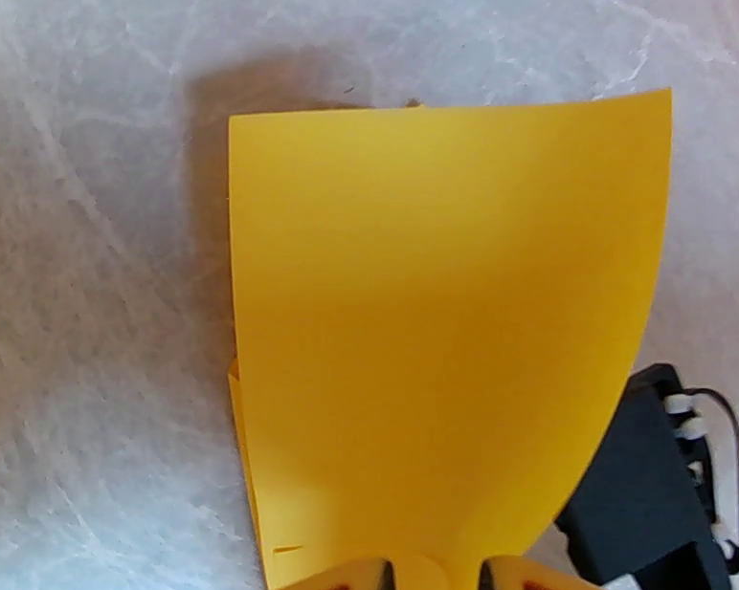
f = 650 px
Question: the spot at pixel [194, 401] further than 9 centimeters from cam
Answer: Yes.

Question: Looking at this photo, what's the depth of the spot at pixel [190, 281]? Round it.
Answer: 15 centimeters.

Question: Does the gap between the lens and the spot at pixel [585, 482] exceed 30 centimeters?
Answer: No.

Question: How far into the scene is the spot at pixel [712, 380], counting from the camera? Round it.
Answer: 30 centimeters.

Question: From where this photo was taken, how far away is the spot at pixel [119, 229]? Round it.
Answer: 14 centimeters.

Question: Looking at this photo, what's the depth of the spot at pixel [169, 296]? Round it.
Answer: 15 centimeters.

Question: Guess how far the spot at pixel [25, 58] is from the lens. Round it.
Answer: 12 centimeters.

